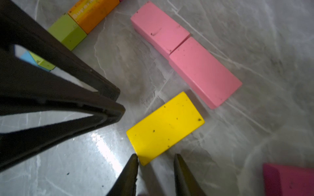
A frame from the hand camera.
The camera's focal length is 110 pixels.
Q1. How much do the fingers need to go left or right to get in line with the yellow block near <165, 127> (centimeters)?
A1. right by 0.8 cm

Q2. What is the depth gap between the gripper fingertips and the yellow block near <165, 127>, along the approach direction only (centimeters)?
A2. approx. 0.9 cm

